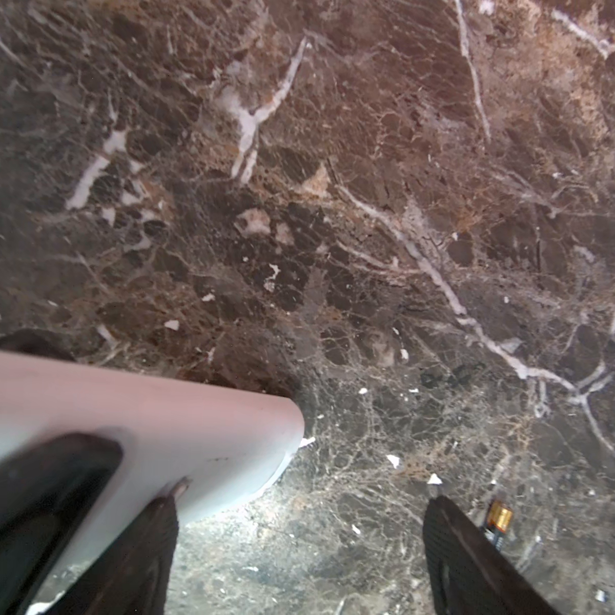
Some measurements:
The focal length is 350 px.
[request] How far must the end effector travel sideways and vertically to aim directly at the marble in cm? Leave out the unit. Count right and down as positive.
[reply] [7.8, -4.9]
[request] which way to nudge the arm for the battery, left or right
[reply] right
[request] Along the approach direction, how far must the gripper still advance to reach the marble in cm? Leave out the unit.
[reply] 12.3
[request] What forward advance puts the fingertips level with the battery in cm? Leave out the unit.
[reply] 6.6
